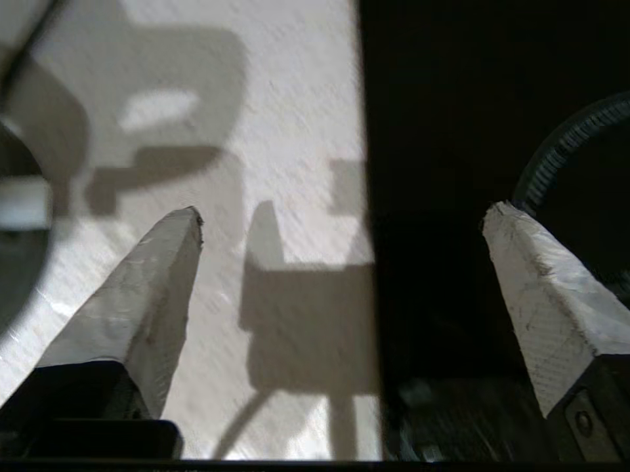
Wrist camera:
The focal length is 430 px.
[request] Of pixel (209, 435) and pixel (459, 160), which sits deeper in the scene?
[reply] pixel (459, 160)
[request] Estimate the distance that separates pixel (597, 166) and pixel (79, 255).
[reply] about 25.8 centimeters
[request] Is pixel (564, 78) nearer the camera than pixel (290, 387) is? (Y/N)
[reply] N
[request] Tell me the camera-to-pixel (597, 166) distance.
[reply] about 21.4 centimeters
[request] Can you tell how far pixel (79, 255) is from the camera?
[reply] about 20.4 centimeters
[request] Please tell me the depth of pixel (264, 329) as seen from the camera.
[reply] about 19.9 centimeters
